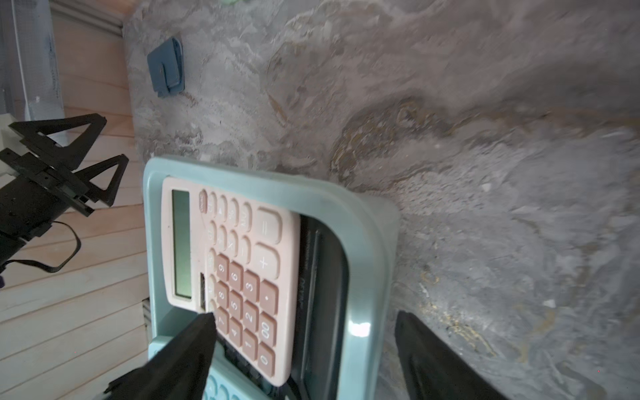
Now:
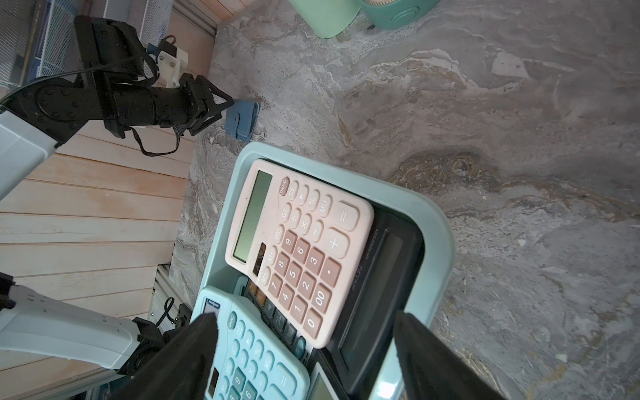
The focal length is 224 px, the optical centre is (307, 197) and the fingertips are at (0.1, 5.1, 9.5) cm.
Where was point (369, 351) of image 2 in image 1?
[327, 376]
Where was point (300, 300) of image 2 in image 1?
[249, 335]
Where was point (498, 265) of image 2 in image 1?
[467, 219]
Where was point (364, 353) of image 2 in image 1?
[324, 379]
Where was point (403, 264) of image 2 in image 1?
[338, 273]
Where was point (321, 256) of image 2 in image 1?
[255, 280]
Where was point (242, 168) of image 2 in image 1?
[152, 192]
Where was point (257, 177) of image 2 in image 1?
[173, 198]
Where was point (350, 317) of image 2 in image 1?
[305, 341]
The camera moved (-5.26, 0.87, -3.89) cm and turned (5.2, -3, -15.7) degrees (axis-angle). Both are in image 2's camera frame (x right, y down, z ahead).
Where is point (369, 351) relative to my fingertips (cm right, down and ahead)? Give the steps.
Match in image 1: (327, 376)
Lens distortion: small
With the camera's turn undone = (327, 376) rotated by (-5.2, 3, 15.7) degrees = (285, 412)
Parallax in x = 285 - 369 = -84 px
Pixels from centre = 285 - 307 = -22 px
Depth = (focal length * move right - pixels from centre * move ahead) / parallax = (224 * (-5.26) - (-22) * (-3.89)) / (-84) = (-1178.24 - 85.58) / (-84) = -1263.82 / (-84) = 15.0 cm
Right of the camera ~ 4.2 cm
Down from the camera ~ 9.6 cm
From the fingertips = (right, down, depth) - fingertips = (4.2, 9.6, 15.0) - (0.1, 5.1, 9.5) = (4.1, 4.5, 5.5) cm
Between the fingers? no
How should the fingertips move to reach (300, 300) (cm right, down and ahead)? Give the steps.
Match in image 1: (249, 335)
Lens distortion: small
With the camera's turn undone = (249, 335) rotated by (-5.2, 3, 15.7) degrees = (219, 341)
Parallax in x = 219 - 300 = -81 px
Pixels from centre = 219 - 307 = -88 px
Depth = (focal length * move right - pixels from centre * move ahead) / parallax = (224 * (-5.26) - (-88) * (-3.89)) / (-81) = (-1178.24 - 342.32) / (-81) = -1520.56 / (-81) = 18.8 cm
Right of the camera ~ -0.5 cm
Down from the camera ~ 8.1 cm
From the fingertips = (right, down, depth) - fingertips = (-0.5, 8.1, 18.8) - (0.1, 5.1, 9.5) = (-0.6, 3.0, 9.3) cm
Between the fingers? no
